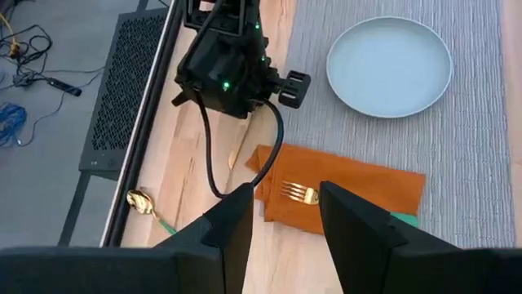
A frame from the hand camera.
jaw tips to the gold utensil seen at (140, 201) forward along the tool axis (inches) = 12.3
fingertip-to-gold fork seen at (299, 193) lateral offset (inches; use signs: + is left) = -1.9
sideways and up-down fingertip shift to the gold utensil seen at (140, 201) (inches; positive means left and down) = 9.1, 7.5
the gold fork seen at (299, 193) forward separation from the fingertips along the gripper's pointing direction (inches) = 10.9
